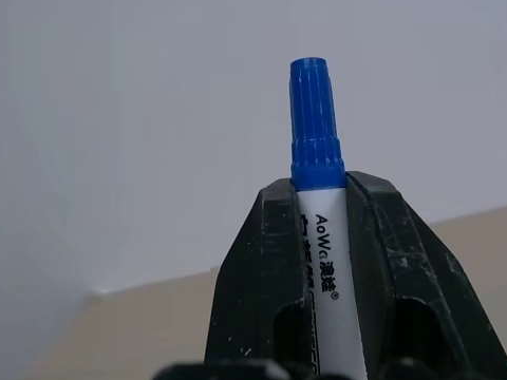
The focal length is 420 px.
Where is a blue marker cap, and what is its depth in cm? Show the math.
Position in the image: (316, 147)
Edge pixels: (316, 58), (318, 188)
Size in the image = √((318 − 316)² + (188 − 58)²) = 130 px
Real size ≈ 3.3 cm
Depth = focal length × real size ÷ size in the image = 420 × 3.3 ÷ 130 = 10.7 cm
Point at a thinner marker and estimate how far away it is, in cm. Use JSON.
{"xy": [318, 173], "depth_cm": 9.5}
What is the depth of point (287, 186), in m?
0.09
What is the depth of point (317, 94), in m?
0.10
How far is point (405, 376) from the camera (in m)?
0.06
